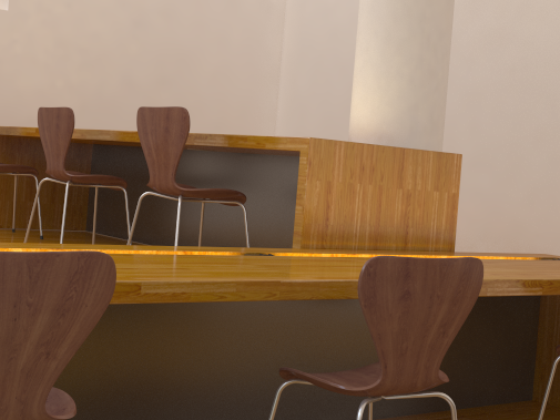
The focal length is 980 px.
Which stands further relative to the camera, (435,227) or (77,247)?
(435,227)

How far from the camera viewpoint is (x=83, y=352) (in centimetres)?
284

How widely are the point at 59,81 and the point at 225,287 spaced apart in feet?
15.6

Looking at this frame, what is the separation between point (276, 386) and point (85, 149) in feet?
11.0

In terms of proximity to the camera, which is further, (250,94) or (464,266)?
(250,94)

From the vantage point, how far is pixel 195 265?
2507 millimetres

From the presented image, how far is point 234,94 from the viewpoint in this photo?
751 cm

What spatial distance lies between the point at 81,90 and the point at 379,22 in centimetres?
309

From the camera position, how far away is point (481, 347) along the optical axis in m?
3.86

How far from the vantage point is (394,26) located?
4.22 meters

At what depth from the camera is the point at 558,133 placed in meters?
5.58

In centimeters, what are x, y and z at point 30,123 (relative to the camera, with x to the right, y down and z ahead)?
(-166, -58, 656)

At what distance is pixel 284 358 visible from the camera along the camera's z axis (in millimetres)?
3277

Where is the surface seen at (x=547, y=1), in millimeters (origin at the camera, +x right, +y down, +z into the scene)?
(1566, -1221, 5675)

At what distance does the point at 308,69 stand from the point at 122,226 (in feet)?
7.42

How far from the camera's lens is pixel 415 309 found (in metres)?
2.20

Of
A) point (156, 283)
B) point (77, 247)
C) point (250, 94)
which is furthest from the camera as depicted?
point (250, 94)

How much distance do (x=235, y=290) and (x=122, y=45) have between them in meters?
4.95

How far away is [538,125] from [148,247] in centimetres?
343

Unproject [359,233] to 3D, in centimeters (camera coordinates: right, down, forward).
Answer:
(29, 8, 351)

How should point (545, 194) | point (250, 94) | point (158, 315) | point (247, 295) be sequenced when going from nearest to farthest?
point (247, 295)
point (158, 315)
point (545, 194)
point (250, 94)

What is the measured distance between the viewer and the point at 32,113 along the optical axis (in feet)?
21.5

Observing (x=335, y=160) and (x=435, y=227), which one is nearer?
(x=335, y=160)
